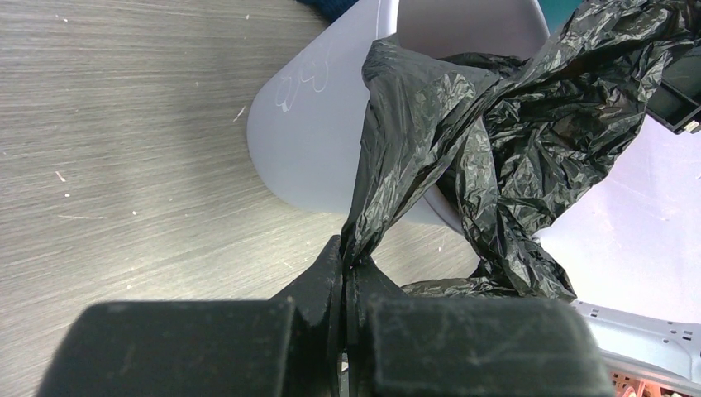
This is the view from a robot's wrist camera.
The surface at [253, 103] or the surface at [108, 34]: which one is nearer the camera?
The surface at [108, 34].
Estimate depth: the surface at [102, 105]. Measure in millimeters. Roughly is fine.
342 millimetres.
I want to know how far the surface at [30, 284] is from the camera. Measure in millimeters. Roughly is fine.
306 millimetres.
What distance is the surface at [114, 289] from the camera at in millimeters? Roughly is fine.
344 millimetres.
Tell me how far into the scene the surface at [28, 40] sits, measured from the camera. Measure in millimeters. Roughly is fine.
310 millimetres.
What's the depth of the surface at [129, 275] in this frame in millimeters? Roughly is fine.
352 millimetres.
